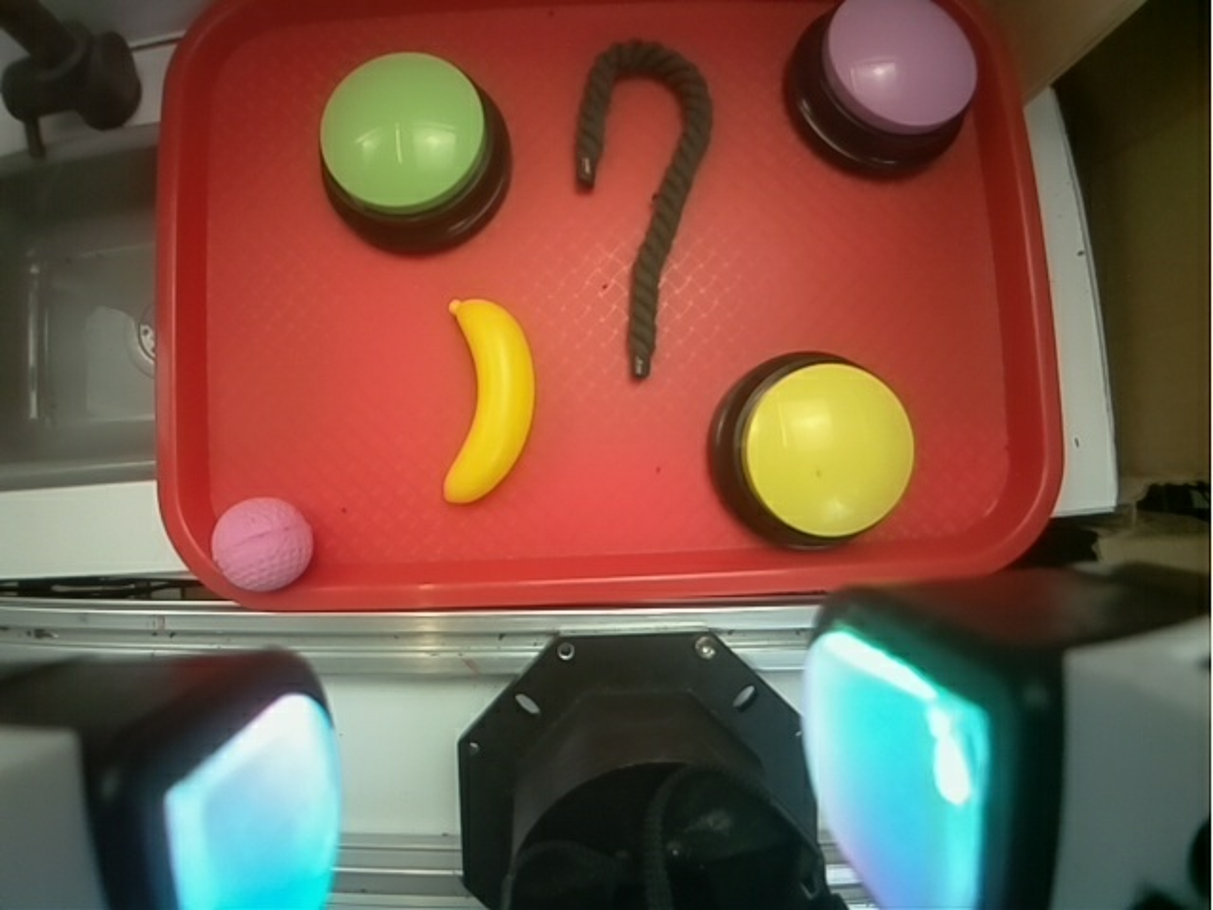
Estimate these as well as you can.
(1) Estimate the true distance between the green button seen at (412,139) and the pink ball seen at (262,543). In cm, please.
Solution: 17.6 centimetres
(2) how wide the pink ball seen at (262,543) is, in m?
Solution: 0.040 metres
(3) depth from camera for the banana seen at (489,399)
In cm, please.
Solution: 26.4 centimetres
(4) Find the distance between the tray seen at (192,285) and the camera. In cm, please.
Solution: 27.5 centimetres
